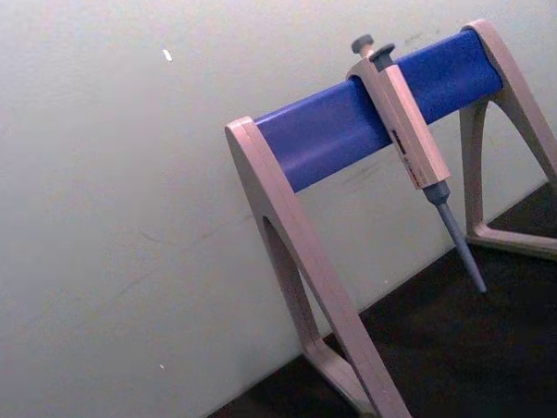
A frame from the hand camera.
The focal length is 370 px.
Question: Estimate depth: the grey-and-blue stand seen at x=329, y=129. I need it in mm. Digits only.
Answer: 317

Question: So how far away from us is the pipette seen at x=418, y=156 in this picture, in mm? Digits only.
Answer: 309

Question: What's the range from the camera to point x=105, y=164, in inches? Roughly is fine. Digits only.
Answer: 16

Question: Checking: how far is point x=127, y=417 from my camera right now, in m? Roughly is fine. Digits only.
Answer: 0.44

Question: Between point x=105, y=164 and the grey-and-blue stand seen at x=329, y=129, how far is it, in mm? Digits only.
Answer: 255

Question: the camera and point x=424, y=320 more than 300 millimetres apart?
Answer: Yes

